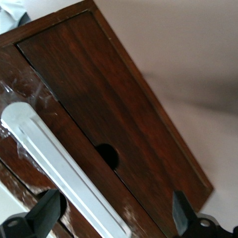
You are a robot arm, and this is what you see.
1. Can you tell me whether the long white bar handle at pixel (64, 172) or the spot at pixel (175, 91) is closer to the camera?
the long white bar handle at pixel (64, 172)
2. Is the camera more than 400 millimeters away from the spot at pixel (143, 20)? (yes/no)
no
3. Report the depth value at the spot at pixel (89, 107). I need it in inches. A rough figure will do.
10 inches
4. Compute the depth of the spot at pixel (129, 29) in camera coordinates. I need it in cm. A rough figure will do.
25 centimeters
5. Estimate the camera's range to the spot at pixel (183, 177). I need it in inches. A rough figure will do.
12 inches
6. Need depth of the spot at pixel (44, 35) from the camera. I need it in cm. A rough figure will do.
22 centimeters
